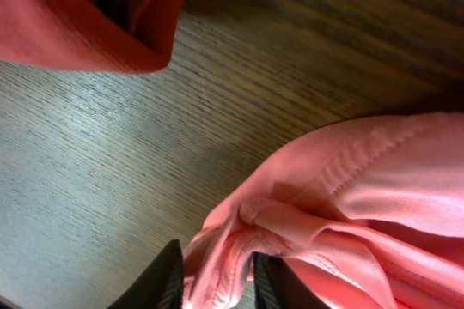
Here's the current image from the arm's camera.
the pink fabric at 366,202 L-R distance from jaws (cm; positive means right):
3.8
Image up/down needed from the gripper axis for the pink fabric at 366,202:
up
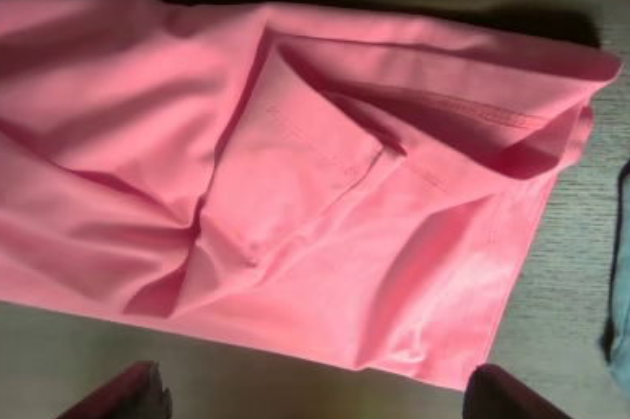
the pink fabric at 241,174 L-R distance from jaws (cm; count right as positive):
-2.9
